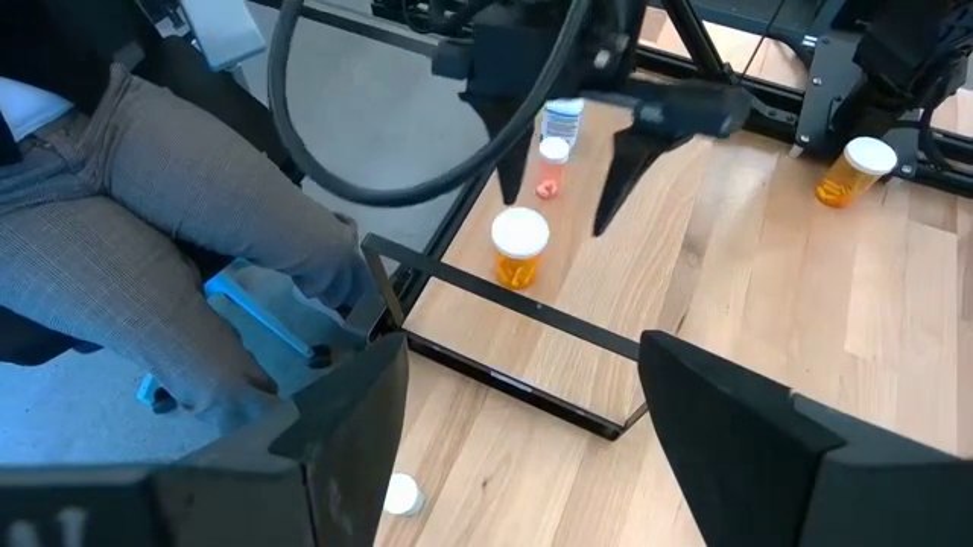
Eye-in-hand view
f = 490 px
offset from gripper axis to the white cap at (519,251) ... right: 1.4 cm, down: 6.7 cm
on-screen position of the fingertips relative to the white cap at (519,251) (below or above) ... below
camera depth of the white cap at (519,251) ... 38.1 cm
